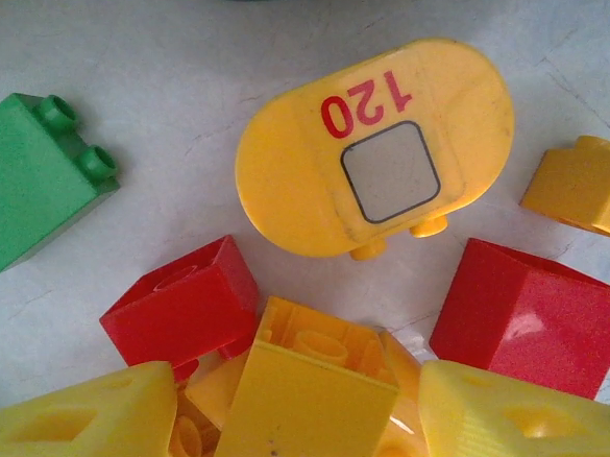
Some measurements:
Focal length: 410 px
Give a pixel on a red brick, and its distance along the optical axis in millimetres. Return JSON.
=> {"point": [186, 305], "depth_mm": 95}
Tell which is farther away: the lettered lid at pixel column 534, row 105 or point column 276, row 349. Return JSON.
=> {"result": null}
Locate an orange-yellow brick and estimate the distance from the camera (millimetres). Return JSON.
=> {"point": [586, 185], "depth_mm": 104}
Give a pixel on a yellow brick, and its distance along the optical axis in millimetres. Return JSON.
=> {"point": [305, 399], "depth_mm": 84}
